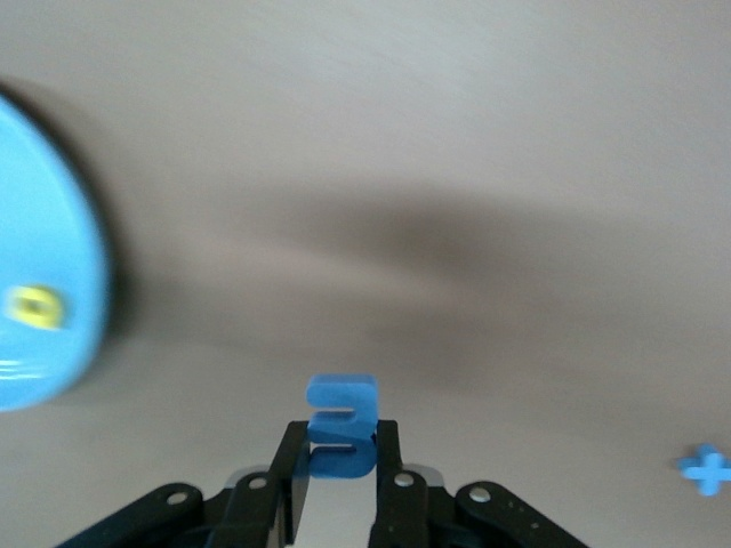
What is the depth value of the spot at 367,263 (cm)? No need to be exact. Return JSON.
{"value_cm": 23}
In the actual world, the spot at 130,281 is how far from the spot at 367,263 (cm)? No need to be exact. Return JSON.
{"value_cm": 14}
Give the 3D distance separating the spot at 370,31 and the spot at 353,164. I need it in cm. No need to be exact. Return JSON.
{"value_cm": 6}
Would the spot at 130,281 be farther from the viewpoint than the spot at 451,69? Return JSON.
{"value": true}
